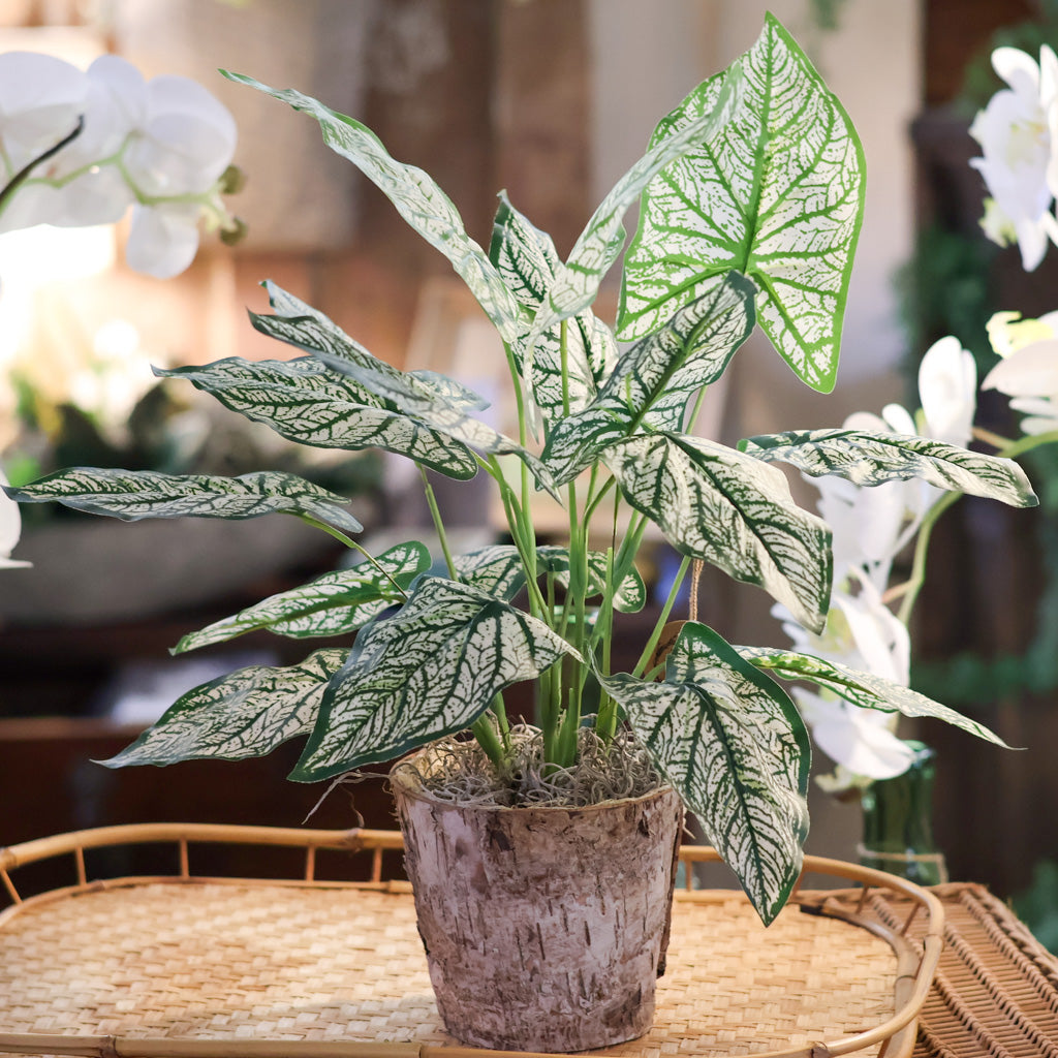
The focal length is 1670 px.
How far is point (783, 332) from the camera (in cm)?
84.6
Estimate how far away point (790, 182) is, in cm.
80.0
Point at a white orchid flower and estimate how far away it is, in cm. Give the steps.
Location: (853, 737)
Edges: (794, 696), (906, 770)
Span in the image = sqrt((906 - 794)**2 + (770 - 696)**2) = 134 px
Physical span ~ 7.7 cm
Distance from the camera = focal length * physical span / span in the image = 1670 * 7.7 / 134 = 96.0 cm
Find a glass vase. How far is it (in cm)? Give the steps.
Location: (904, 823)
Edges: (902, 877), (909, 741)
Span in the image = sqrt((909 - 902)**2 + (877 - 741)**2) = 136 px
Physical span ~ 9.0 cm
Distance from the camera = focal length * physical span / span in the image = 1670 * 9.0 / 136 = 110.5 cm
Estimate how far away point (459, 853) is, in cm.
82.7
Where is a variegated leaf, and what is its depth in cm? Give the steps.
Location: (757, 209)
Edges: (777, 348), (780, 25)
Span in the image = sqrt((780 - 777)**2 + (348 - 25)**2) = 323 px
Physical span ~ 15.7 cm
Distance from the camera = focal length * physical span / span in the image = 1670 * 15.7 / 323 = 81.2 cm
